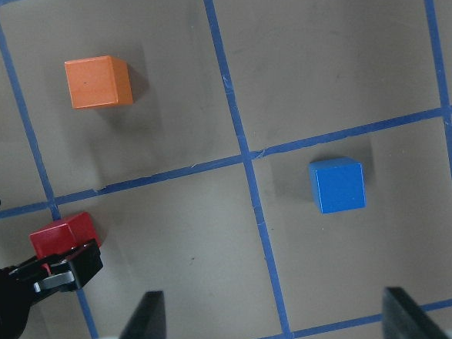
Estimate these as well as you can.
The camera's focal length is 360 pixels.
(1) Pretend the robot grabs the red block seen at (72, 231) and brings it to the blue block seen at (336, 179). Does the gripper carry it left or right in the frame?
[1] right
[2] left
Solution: 1
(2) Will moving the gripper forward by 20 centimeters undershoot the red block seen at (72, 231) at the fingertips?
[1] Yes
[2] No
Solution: 1
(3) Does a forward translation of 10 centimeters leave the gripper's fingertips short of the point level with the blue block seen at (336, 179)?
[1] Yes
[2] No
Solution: 1
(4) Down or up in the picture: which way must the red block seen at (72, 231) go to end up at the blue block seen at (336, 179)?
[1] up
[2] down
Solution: 1
